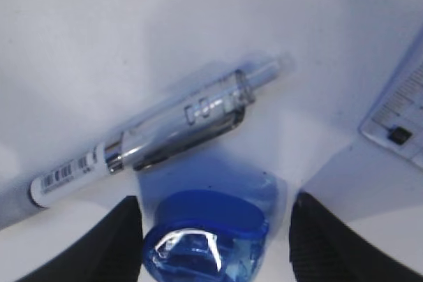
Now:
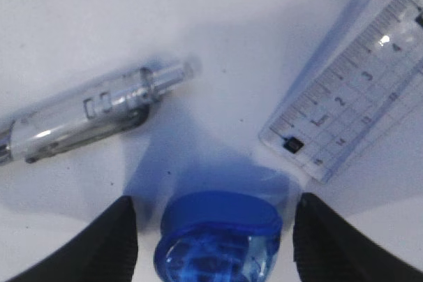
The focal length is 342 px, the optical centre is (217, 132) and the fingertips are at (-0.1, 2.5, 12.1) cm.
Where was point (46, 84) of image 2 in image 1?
[151, 94]
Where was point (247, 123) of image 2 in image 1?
[345, 116]
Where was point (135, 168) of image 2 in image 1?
[233, 169]
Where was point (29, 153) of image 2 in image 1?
[137, 161]
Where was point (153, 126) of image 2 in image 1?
[250, 126]
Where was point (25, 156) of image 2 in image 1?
[133, 164]
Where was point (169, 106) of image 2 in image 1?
[265, 104]
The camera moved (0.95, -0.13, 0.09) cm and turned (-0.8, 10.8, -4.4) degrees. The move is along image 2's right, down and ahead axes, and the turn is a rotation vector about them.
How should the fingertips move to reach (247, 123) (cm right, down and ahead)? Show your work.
Match in image 1: (345, 116)
Lens distortion: small
Corrected for the turn = (345, 116) rotated by (0.8, -10.8, 4.4) degrees = (277, 119)
Shift in x = 277 - 247 = 30 px
Pixels from centre = 277 - 217 = 60 px
Depth = (focal length · move right - pixels from centre · move ahead) / shift = (342 · 0.95 - 60 · 0.09) / 30 = (324.9 - 5.4) / 30 = 319.5 / 30 = 10.7 cm
Right of the camera = (x - centre x) · depth / focal length = (247 - 217) · 10.7 / 342 = 0.9 cm
Down from the camera = (y - centre y) · depth / focal length = (123 - 132) · 10.7 / 342 = -0.3 cm
Offset = (right, down, depth) - fingertips = (0.9, -0.3, 10.7) - (-0.1, 2.5, 12.1) = (1.0, -2.8, -1.4) cm
Would closing now pinch that exact spot? no
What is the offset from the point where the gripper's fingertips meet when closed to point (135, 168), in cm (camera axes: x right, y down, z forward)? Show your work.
Match in image 1: (233, 169)
Lens distortion: small
Corrected for the turn = (233, 169) rotated by (0.8, -10.8, 4.4) degrees = (166, 163)
Shift in x = 166 - 135 = 31 px
Pixels from centre = 166 - 217 = -51 px
Depth = (focal length · move right - pixels from centre · move ahead) / shift = (342 · 0.95 - (-51) · 0.09) / 31 = (324.9 - (-4.59)) / 31 = 329.49 / 31 = 10.6 cm
Right of the camera = (x - centre x) · depth / focal length = (135 - 217) · 10.6 / 342 = -2.5 cm
Down from the camera = (y - centre y) · depth / focal length = (168 - 132) · 10.6 / 342 = 1.1 cm
Offset = (right, down, depth) - fingertips = (-2.5, 1.1, 10.6) - (-0.1, 2.5, 12.1) = (-2.4, -1.4, -1.5) cm
Would closing now pinch that exact spot? no
